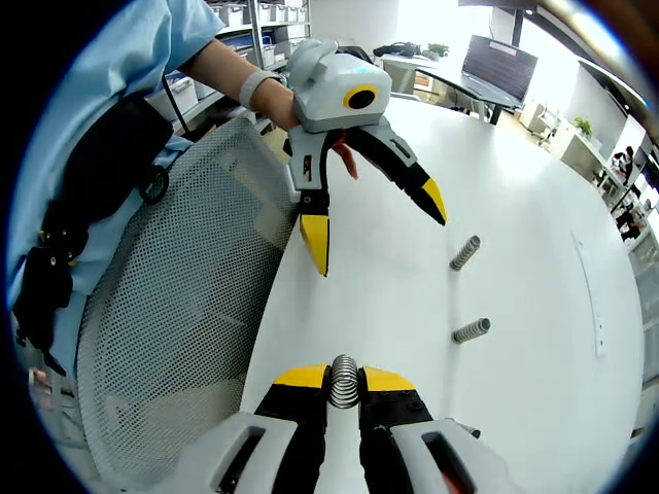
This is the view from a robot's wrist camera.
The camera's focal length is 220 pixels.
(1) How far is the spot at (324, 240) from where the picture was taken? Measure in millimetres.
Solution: 167
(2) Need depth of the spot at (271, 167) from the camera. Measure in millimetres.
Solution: 266
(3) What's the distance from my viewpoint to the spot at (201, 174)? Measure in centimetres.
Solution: 19.1
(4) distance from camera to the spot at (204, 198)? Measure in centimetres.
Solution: 20.2
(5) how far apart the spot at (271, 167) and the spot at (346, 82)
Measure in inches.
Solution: 7.1
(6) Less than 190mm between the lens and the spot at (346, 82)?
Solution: yes
